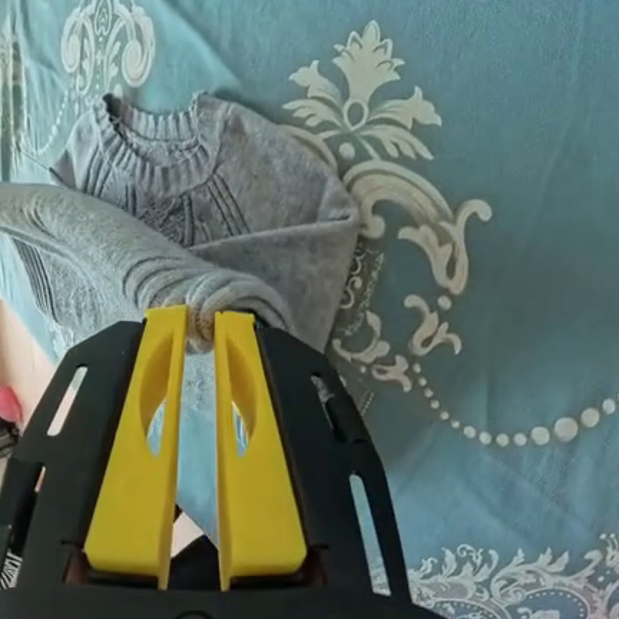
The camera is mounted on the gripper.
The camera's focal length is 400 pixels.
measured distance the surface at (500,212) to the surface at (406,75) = 126 millimetres
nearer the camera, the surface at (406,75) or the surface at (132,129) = The surface at (406,75)
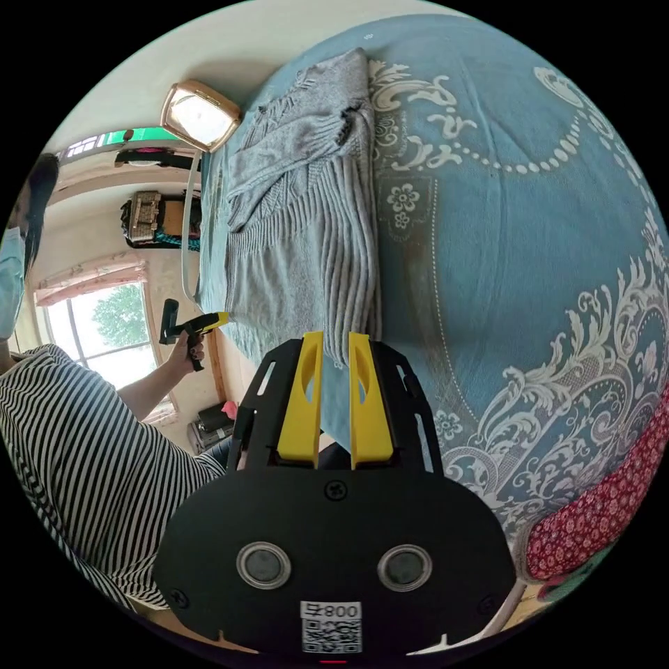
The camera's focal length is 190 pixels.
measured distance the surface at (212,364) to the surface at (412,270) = 4013 millimetres
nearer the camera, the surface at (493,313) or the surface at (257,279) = The surface at (493,313)
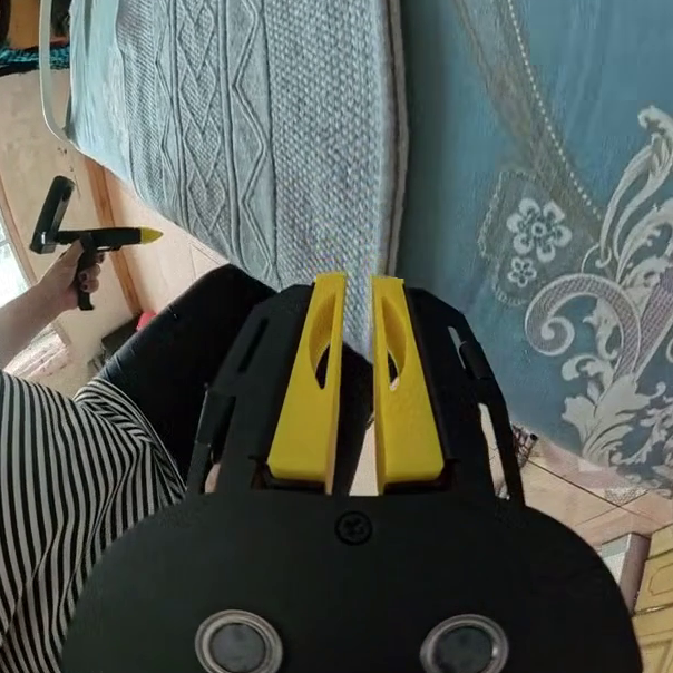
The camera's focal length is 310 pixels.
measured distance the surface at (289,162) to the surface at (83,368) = 4693 millimetres
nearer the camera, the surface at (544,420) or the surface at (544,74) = The surface at (544,74)
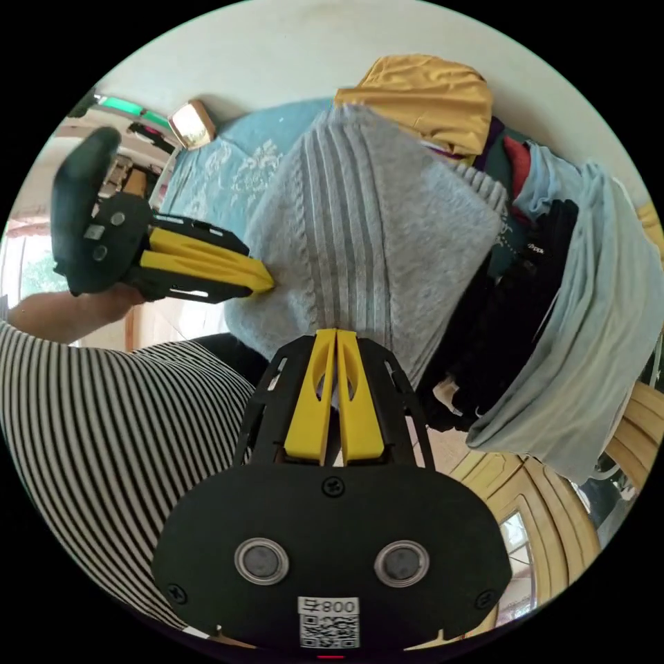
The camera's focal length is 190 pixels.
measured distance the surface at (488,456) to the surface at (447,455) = 290 millimetres
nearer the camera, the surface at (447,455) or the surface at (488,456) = The surface at (488,456)
